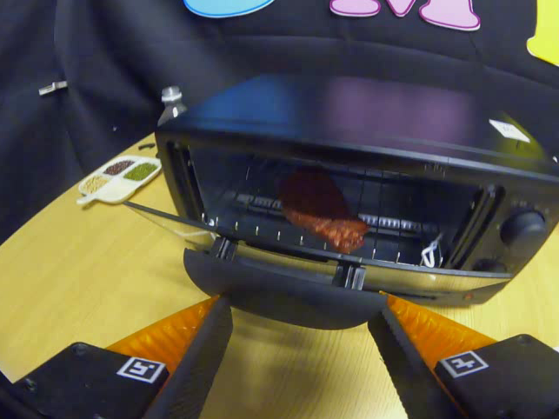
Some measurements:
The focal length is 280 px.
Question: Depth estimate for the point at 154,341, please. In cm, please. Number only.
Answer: 9.9

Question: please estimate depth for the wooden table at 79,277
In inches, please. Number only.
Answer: 12.0

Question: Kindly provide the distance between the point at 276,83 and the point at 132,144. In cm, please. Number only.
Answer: 69.9

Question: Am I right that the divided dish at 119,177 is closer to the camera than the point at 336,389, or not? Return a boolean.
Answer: False

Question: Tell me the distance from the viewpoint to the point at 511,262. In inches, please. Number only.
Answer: 6.9

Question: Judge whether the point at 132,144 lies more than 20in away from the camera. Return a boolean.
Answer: True

